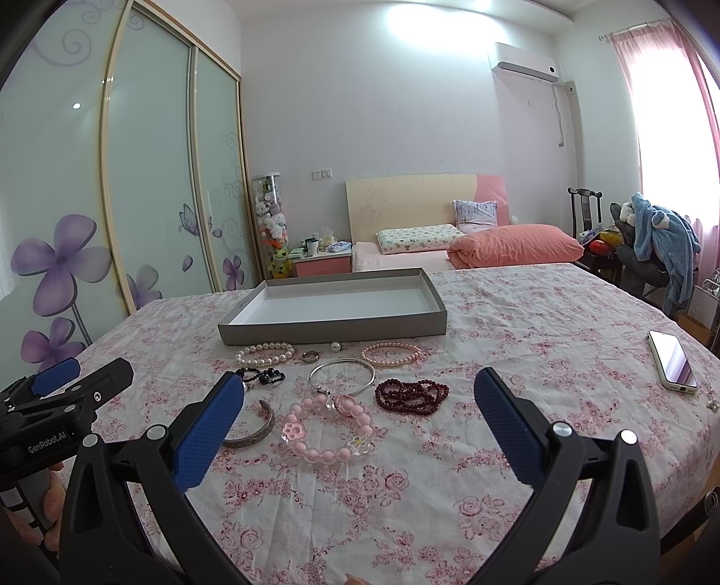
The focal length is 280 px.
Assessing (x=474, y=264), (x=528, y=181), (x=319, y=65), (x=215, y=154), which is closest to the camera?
(x=474, y=264)

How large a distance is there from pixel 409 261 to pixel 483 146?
1.496 metres

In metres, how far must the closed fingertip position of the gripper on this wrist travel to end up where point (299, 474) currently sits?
0.127

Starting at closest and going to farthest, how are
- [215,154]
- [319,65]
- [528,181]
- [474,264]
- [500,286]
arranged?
[500,286] < [474,264] < [215,154] < [319,65] < [528,181]

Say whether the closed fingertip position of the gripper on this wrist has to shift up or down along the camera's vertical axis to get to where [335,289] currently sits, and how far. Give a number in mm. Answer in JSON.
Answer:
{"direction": "up", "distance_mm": 43}

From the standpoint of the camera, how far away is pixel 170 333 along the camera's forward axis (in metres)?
0.435

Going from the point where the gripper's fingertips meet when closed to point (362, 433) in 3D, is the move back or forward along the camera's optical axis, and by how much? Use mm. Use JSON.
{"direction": "forward", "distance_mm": 82}

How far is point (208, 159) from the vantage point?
5.142ft

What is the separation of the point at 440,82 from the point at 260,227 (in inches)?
84.45

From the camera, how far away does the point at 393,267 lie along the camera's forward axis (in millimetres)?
1719

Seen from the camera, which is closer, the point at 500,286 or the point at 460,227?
the point at 500,286

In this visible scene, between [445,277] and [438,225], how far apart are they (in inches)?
75.78

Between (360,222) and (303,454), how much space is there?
2.267 meters

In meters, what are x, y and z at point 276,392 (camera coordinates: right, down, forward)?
(-0.091, 0.109, 0.280)

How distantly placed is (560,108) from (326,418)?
3567mm

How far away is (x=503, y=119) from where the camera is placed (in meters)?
2.061

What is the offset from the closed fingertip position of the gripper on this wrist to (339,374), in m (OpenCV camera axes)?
(-0.024, 0.056, 0.175)

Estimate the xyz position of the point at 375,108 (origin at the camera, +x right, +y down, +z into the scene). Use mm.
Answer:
(137, -1626, 2065)

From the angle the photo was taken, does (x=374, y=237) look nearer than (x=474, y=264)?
No

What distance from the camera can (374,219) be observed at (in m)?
2.334

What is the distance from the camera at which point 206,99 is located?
4.607ft

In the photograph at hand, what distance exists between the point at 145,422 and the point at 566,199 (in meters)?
3.496

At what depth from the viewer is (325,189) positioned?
2.316 meters

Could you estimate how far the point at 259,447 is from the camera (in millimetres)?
205

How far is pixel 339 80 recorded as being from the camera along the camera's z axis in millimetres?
1961

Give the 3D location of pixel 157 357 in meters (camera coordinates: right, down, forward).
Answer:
(-0.327, 0.105, 0.353)

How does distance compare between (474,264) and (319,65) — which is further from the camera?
(319,65)
